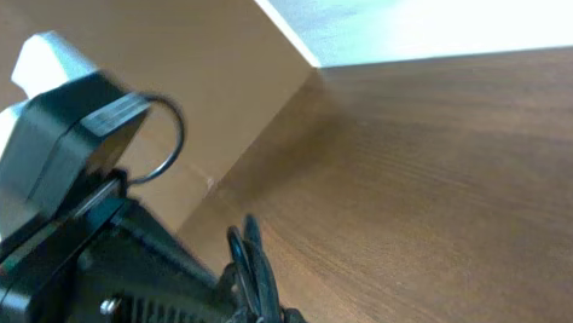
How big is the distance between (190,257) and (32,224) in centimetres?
6.7

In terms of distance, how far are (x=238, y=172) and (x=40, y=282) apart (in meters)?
0.830

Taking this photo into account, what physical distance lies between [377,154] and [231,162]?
484 mm

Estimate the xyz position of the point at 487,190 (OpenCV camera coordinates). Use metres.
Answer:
(0.226, 0.033, 0.445)

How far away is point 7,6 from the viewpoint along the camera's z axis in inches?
30.96

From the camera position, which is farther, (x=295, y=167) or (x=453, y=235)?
(x=295, y=167)

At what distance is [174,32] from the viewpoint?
92.2cm

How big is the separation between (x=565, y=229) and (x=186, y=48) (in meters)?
0.827

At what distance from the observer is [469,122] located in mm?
539

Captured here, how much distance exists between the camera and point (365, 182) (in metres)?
0.605

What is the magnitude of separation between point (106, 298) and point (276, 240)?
511mm

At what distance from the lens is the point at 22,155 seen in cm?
12.5

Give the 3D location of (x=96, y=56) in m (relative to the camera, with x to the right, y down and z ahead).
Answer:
(-0.419, -0.231, 0.863)

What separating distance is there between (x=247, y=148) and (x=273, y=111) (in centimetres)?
11.9

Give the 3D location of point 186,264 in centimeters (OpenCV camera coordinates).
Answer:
(-4.5, 4.7, 17.5)

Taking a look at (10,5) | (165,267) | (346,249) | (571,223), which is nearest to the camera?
(165,267)

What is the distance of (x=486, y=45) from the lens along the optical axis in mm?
609

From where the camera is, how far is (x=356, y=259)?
508 millimetres

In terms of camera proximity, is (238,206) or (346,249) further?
(238,206)

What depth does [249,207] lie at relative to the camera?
2.637 feet

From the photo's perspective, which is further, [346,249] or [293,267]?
[293,267]

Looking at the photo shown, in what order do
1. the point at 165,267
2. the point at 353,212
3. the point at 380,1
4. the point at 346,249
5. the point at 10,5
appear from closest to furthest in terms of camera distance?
the point at 165,267, the point at 346,249, the point at 353,212, the point at 380,1, the point at 10,5

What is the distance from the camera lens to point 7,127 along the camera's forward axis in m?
0.121
